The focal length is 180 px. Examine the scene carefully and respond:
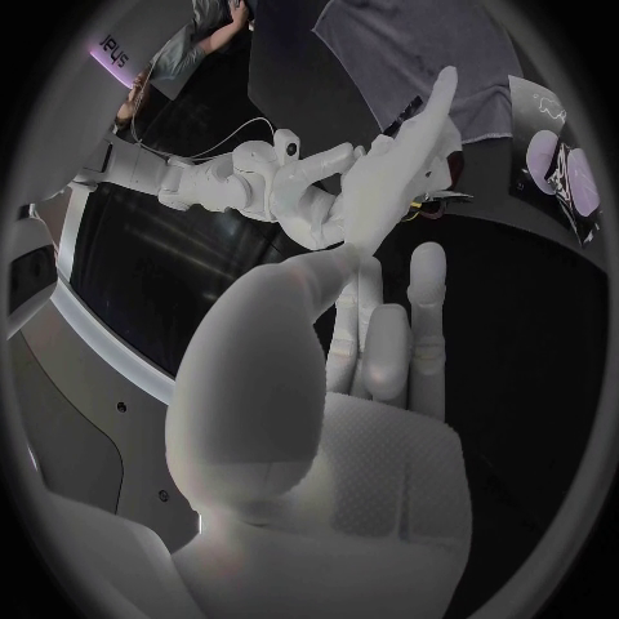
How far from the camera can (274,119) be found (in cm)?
50.4

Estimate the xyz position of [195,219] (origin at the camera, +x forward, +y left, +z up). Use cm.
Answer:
(79.2, 64.1, 40.0)

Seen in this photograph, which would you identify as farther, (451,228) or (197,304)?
(197,304)

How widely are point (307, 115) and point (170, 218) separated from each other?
0.84m

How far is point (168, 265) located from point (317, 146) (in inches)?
37.62

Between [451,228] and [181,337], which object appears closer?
[451,228]

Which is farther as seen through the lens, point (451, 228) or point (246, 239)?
point (246, 239)

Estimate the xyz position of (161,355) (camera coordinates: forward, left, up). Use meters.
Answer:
(0.978, 1.087, -0.261)

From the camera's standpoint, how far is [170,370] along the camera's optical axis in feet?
3.41

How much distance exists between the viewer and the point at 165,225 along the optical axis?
737 millimetres

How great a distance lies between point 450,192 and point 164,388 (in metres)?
1.57

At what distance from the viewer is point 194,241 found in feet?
2.72

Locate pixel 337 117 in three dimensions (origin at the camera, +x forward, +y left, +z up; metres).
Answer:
(0.352, -0.067, 0.406)

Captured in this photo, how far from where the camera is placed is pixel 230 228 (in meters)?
0.89

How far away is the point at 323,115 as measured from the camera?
14.60 inches

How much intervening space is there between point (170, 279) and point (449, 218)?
1.29m

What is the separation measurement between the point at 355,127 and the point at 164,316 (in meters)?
1.28

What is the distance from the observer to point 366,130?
329 millimetres

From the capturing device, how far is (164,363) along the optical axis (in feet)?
3.29

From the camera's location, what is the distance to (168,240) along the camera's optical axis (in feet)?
2.53

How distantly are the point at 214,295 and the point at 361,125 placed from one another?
3.333 ft
